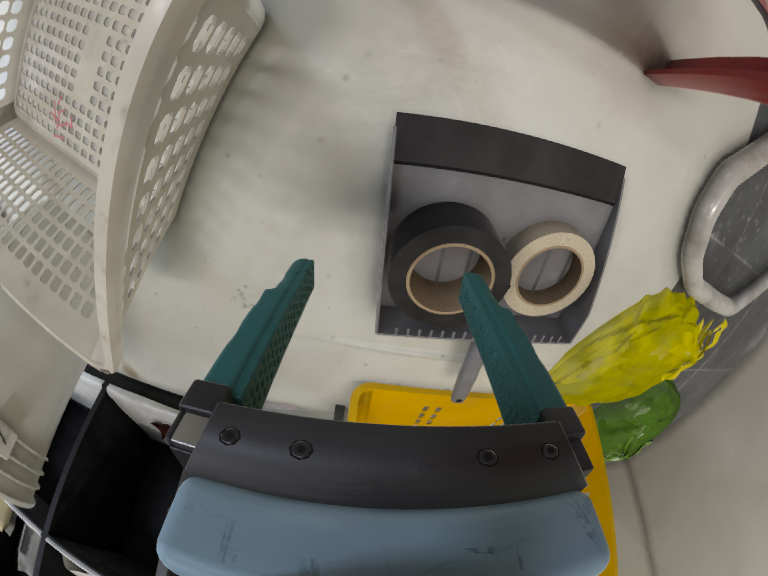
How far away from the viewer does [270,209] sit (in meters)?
0.290

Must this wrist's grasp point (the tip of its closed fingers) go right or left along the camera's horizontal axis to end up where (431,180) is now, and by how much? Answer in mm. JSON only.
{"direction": "right", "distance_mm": 40}

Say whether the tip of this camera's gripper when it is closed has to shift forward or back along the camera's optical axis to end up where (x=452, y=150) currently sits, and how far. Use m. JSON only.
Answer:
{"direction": "forward", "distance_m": 0.076}

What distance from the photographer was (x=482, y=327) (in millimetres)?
126

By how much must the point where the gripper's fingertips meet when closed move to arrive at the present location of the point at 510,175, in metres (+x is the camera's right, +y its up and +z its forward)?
(0.112, 0.097, 0.084)

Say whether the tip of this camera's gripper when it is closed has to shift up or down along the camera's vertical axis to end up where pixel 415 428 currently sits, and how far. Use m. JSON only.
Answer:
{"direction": "down", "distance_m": 0.034}

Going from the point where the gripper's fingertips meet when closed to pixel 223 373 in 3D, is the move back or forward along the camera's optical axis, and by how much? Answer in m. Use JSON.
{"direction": "back", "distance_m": 0.088}

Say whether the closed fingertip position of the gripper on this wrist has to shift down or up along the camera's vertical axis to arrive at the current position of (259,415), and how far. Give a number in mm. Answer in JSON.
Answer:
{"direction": "down", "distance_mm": 32}

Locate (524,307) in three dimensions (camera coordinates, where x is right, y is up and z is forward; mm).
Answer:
(158, -22, 324)

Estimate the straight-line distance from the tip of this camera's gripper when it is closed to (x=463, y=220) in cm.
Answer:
11.3

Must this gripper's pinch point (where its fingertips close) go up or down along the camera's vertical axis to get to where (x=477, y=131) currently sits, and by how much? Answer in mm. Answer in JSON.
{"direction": "up", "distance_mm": 130}

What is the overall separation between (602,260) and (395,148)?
0.250 meters

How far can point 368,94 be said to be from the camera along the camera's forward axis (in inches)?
8.67

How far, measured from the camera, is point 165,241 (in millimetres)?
315

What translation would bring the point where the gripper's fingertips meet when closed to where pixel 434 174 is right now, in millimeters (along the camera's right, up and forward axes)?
(42, 96, 91)

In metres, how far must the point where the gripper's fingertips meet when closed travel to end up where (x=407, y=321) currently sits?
0.183

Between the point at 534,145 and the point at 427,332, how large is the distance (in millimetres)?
221

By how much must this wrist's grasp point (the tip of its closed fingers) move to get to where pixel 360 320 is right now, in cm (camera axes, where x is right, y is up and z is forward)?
(-3.2, -4.5, 21.7)

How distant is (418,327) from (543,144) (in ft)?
0.752

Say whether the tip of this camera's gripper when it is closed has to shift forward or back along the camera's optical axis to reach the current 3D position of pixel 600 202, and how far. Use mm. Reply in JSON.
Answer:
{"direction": "forward", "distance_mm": 92}
